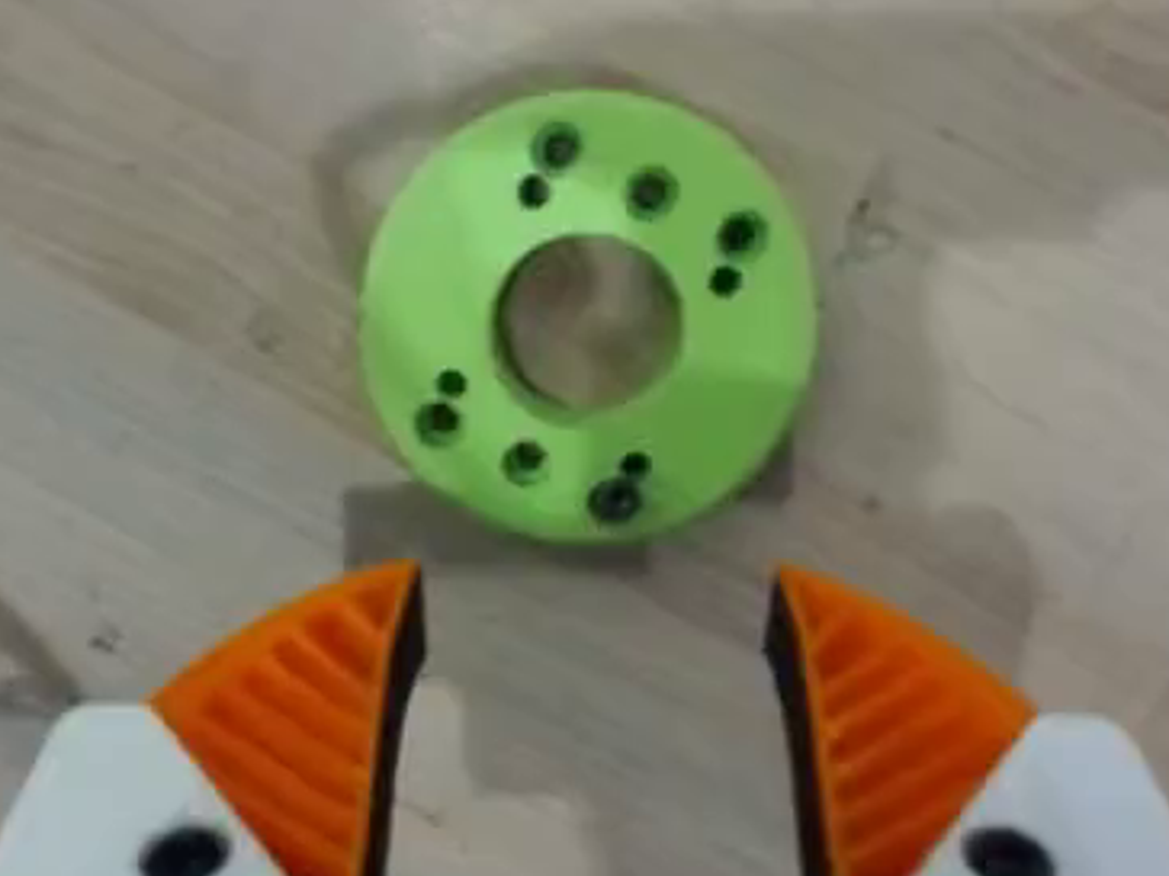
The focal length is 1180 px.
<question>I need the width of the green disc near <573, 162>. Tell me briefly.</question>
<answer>3.4 inches or so.</answer>
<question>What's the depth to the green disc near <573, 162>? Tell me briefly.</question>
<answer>About 8.6 inches from the camera.</answer>
